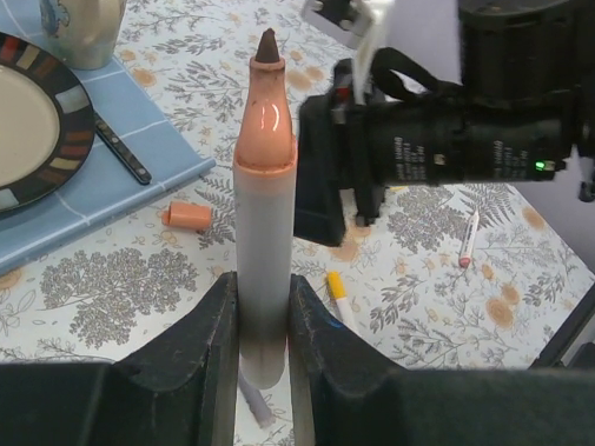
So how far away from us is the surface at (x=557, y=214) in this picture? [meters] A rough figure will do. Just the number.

0.77

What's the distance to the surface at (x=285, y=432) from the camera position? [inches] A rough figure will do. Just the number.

15

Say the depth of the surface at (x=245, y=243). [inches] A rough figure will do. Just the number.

4

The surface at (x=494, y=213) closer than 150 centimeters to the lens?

yep

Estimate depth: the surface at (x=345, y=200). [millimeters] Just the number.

331

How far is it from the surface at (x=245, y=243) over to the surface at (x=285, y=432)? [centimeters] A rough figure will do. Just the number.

32

